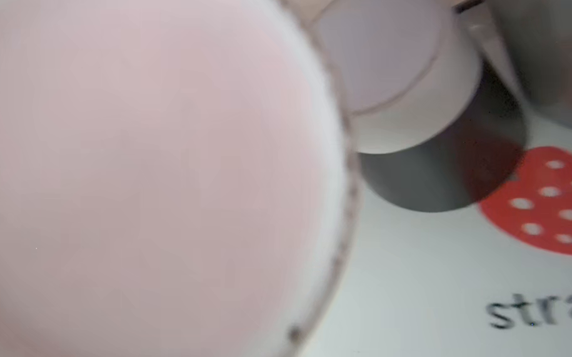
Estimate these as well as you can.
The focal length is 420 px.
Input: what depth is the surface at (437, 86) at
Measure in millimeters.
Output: 199
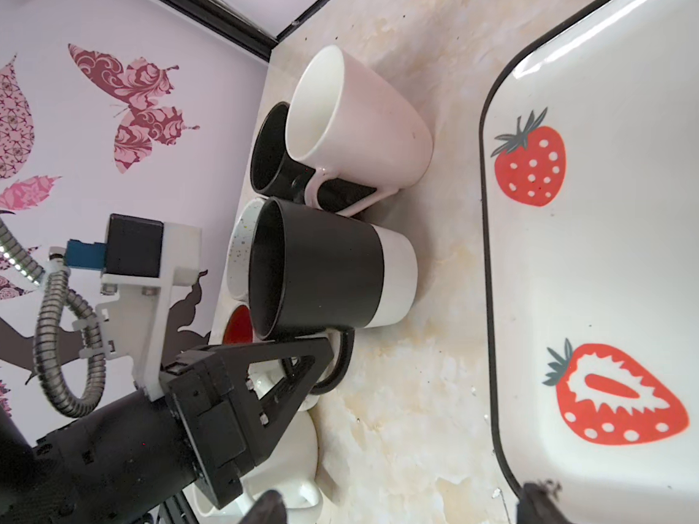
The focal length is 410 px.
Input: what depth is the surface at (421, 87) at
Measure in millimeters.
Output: 375
